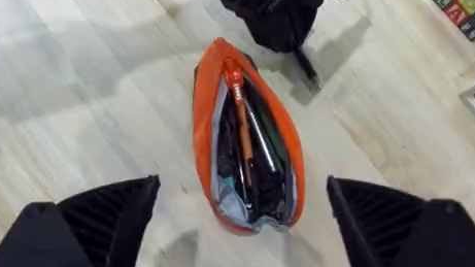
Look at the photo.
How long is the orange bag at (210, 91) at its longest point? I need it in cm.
Roughly 20.7 cm at its longest.
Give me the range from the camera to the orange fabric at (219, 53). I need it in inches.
15.8 in or so.
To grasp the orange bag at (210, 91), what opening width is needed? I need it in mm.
About 108 mm, judging by the image.
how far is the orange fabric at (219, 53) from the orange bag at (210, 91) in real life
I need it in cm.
~4.2 cm
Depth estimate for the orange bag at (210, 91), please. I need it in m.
0.404 m, roughly.
